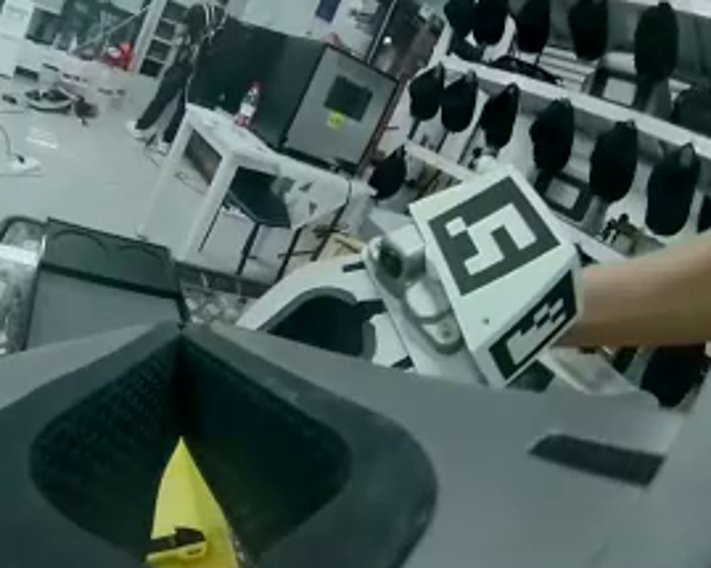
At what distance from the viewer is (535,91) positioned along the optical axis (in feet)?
4.908

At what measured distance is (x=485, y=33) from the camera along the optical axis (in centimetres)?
160.7

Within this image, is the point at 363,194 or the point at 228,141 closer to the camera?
the point at 228,141

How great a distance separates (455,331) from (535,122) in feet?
4.691

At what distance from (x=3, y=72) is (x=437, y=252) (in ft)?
13.950

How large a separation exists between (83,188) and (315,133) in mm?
1399

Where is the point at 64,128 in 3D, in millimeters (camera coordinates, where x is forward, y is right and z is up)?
(2311, -2147, 1091)

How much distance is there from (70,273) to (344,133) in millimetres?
1417

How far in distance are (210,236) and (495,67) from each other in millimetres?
1754

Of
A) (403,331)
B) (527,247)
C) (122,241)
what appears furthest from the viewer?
(122,241)

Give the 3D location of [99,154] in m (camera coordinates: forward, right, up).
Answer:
(2.312, -1.756, 0.839)

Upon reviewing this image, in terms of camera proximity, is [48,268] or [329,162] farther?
[329,162]

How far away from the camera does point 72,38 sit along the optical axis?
2885 mm

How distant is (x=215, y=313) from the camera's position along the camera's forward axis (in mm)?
690

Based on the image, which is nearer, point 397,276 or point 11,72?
point 397,276

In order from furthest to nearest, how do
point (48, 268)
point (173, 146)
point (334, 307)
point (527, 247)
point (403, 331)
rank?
point (173, 146) → point (48, 268) → point (334, 307) → point (403, 331) → point (527, 247)

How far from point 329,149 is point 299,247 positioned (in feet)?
2.826

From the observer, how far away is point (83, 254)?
0.454m

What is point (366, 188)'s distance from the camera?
1.890 metres

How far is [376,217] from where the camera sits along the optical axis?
6.685ft

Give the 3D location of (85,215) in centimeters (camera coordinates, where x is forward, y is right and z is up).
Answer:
(170.0, -132.4, 27.6)

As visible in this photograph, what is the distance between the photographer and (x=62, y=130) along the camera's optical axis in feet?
7.342

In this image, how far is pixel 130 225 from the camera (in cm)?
189.1
